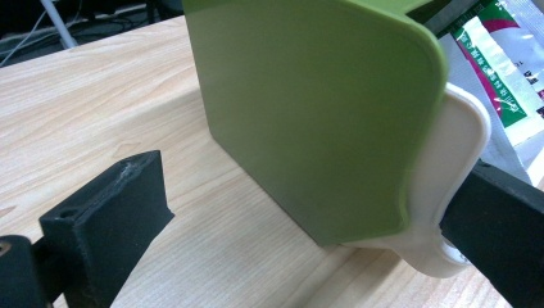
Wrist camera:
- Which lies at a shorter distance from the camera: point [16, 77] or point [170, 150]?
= point [170, 150]
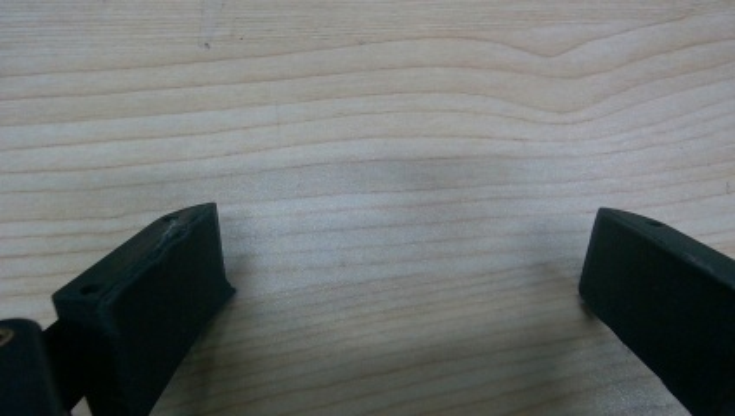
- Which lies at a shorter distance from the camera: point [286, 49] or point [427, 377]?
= point [427, 377]
